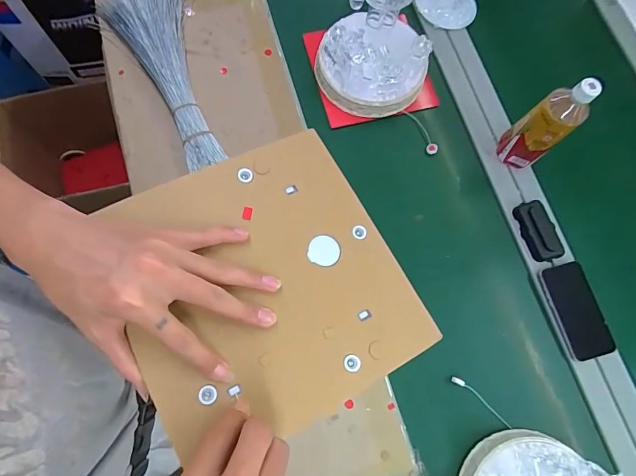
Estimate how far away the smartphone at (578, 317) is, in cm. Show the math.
Edge pixels: (558, 265), (597, 357)
Real span across the line of sight: about 16.7 cm
Span in the image = sqrt((597 - 558)^2 + (357 - 265)^2) = 100 px
Focal length: about 370 px
Distance = focal length * real span / span in the image = 370 * 16.7 / 100 = 61.8 cm
